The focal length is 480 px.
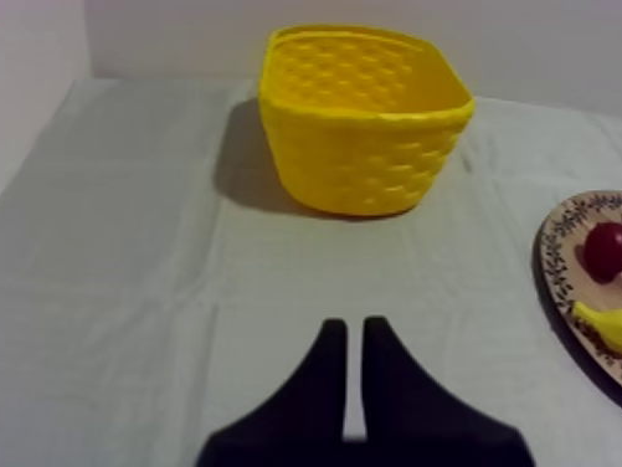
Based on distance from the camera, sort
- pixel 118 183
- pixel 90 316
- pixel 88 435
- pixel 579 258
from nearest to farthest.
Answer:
1. pixel 88 435
2. pixel 90 316
3. pixel 579 258
4. pixel 118 183

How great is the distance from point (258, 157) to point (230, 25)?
23.6 cm

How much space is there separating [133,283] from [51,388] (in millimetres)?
111

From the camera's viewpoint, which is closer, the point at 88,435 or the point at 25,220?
the point at 88,435

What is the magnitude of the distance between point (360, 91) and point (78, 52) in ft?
1.344

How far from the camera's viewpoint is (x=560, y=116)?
0.654m

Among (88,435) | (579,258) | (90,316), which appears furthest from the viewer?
(579,258)

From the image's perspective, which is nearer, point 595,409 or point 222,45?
point 595,409

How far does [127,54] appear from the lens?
635mm

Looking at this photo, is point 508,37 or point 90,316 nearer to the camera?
point 90,316

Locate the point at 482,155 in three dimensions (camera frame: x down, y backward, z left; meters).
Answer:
(-0.093, -0.544, -0.204)

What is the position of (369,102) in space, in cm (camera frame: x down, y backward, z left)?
(-16.3, -58.1, -7.2)

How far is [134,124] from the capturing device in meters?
0.558

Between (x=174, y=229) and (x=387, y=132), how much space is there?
0.205 meters

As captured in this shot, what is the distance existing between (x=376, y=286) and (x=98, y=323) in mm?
221

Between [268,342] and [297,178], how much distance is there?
0.153m

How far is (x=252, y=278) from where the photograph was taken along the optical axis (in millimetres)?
381

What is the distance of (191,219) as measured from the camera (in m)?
0.432

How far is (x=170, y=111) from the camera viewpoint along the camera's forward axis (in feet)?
1.920

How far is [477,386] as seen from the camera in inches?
12.30

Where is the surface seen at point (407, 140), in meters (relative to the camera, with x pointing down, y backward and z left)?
(-0.075, -0.379, -0.078)

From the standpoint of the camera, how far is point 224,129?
552 mm

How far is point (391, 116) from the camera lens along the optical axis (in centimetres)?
36.0
